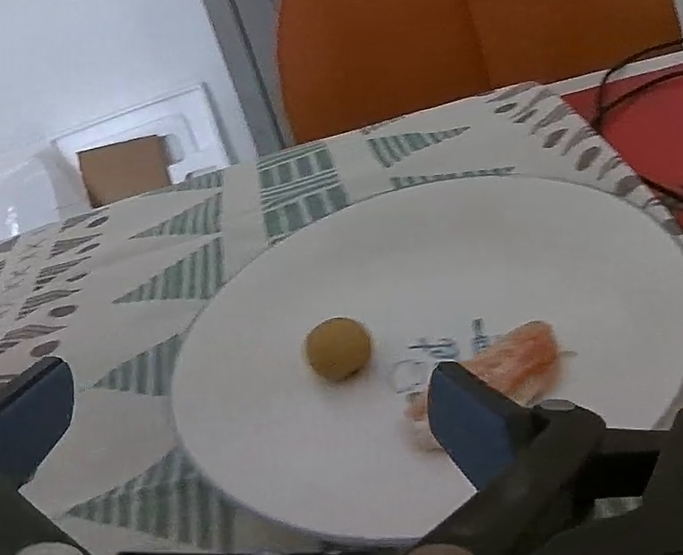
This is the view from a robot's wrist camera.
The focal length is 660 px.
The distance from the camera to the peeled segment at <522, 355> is 22.9 cm.
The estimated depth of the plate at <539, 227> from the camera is 29.2 cm.
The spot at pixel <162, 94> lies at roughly 166.1 cm from the camera.
